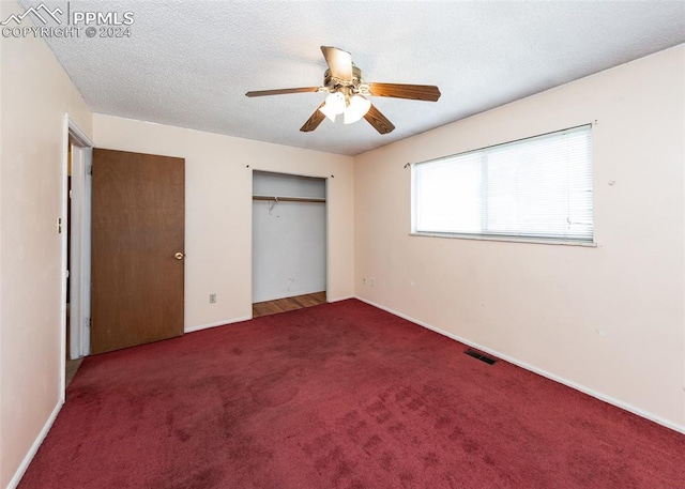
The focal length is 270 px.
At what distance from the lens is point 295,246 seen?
15.6ft

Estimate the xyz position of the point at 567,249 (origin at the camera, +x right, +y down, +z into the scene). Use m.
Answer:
(1.83, 0.04, 2.20)

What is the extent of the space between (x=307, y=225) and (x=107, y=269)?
2787 millimetres

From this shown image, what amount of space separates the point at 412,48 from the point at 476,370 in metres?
2.60

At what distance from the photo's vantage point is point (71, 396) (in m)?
2.04

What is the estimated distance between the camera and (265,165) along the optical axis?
12.4 ft

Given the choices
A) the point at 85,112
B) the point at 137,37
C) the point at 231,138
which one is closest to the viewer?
the point at 137,37

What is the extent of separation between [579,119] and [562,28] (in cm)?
83

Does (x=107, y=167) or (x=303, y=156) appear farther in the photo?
(x=303, y=156)

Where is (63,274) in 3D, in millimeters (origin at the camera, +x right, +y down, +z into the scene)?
(-2047, 220, 1994)

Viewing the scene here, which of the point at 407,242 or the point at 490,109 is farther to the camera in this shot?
the point at 407,242

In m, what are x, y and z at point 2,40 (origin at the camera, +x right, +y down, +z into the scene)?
(-1.57, -0.95, 1.26)

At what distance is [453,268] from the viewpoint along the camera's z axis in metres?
3.10

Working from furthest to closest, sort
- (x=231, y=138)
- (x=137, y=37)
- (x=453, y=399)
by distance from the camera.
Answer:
(x=231, y=138) > (x=453, y=399) > (x=137, y=37)

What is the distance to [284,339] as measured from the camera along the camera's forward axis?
3078 millimetres

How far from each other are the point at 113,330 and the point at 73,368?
1.40 ft

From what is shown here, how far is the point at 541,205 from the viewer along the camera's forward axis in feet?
7.88

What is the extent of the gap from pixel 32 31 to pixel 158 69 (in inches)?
24.5

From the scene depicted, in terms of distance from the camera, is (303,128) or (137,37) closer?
(137,37)

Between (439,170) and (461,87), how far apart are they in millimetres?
1148

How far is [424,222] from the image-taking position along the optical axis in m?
3.53

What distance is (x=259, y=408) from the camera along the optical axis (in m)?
1.93

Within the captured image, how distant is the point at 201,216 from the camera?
3.36 metres
